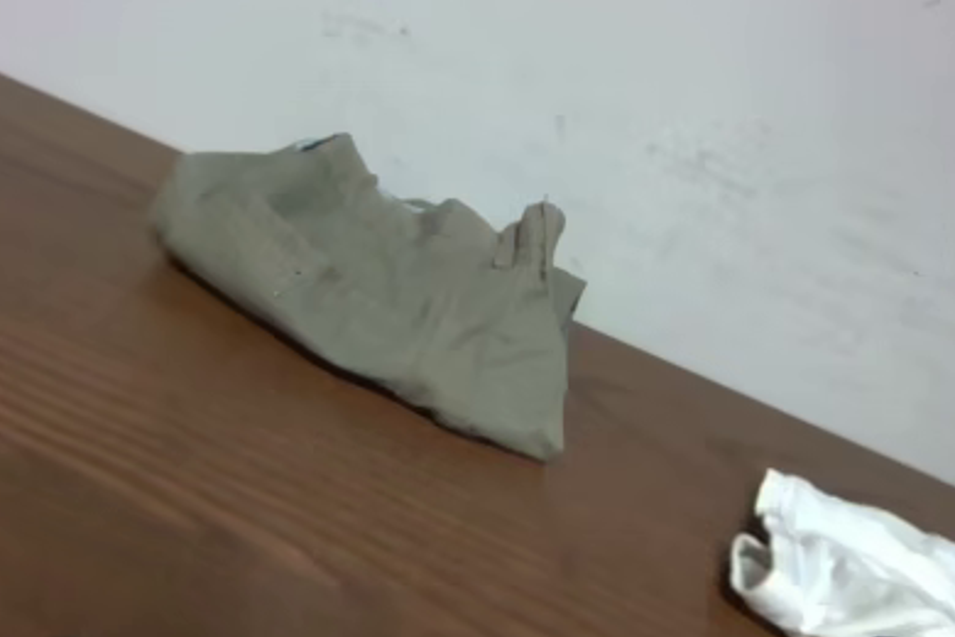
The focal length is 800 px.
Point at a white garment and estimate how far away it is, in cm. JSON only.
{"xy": [853, 579], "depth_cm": 41.2}
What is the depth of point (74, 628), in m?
0.27
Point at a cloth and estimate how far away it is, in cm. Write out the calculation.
Pixel: (429, 300)
Edges: (156, 200), (564, 339)
Apparent span = sqrt((564 - 156)^2 + (339 - 200)^2) = 431 px
Actual span: about 25.1 cm
Depth = focal length * actual span / apparent span = 800 * 25.1 / 431 = 46.6 cm
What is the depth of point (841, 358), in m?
0.62
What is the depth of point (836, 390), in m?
0.63
